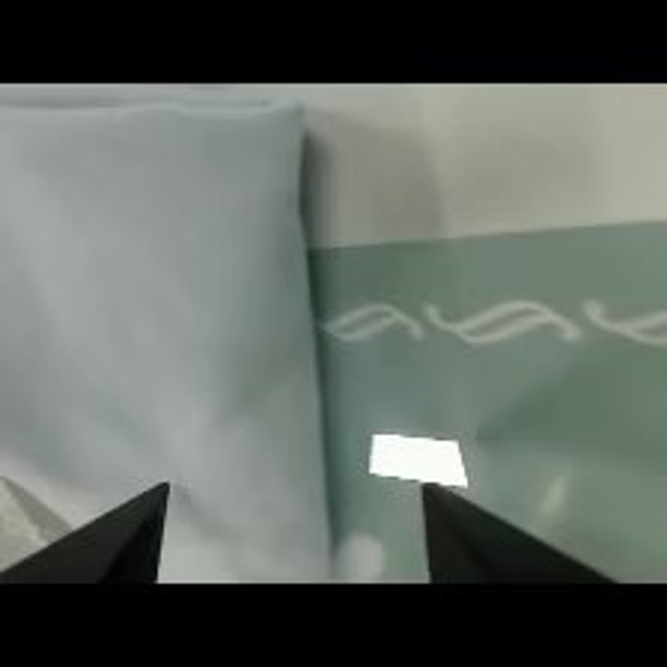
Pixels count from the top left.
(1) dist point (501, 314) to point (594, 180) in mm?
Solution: Roughly 35 millimetres.
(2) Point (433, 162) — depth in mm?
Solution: Roughly 137 millimetres.
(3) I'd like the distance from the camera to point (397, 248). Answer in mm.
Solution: Roughly 155 millimetres.
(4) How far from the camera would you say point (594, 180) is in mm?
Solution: Roughly 122 millimetres.
